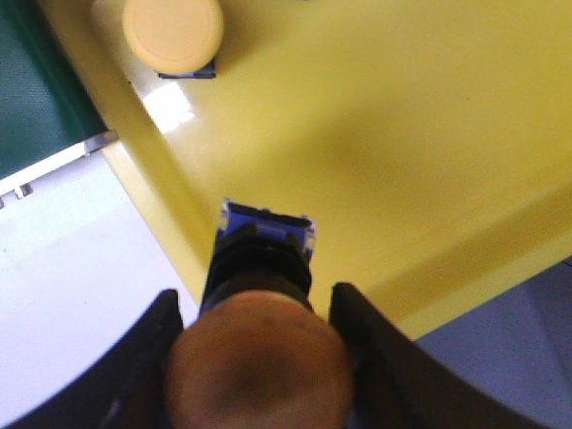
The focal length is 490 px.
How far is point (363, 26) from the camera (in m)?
0.264
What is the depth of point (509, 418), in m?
0.064
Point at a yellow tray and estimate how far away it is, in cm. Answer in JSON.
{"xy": [392, 107], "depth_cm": 27.3}
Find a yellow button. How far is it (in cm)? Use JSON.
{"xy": [173, 15], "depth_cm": 18.5}
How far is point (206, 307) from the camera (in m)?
0.113
